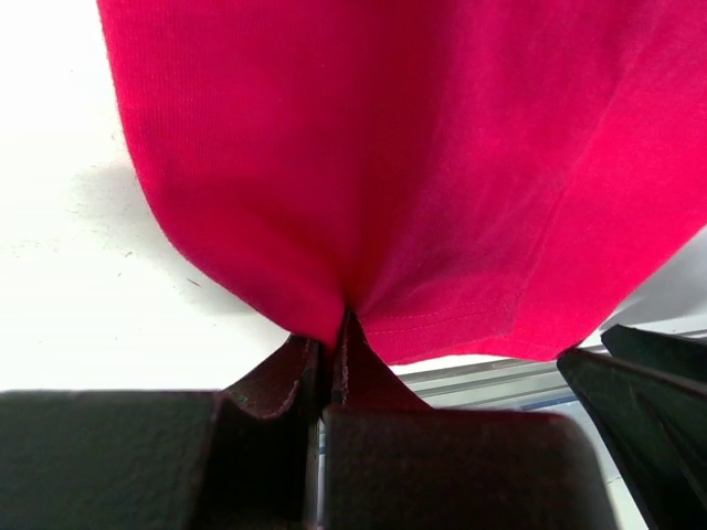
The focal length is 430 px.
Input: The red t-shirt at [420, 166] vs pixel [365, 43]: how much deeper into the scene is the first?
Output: 2.5 cm
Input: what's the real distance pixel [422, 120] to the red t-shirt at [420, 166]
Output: 1.3 cm
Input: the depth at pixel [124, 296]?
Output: 12.5 cm
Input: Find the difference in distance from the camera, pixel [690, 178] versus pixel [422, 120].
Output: 3.9 cm
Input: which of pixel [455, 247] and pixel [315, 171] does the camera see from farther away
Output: Pixel [455, 247]
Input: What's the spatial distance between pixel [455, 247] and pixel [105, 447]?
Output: 12.2 cm
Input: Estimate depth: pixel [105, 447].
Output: 3.1 cm
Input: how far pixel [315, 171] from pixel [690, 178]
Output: 12.6 cm
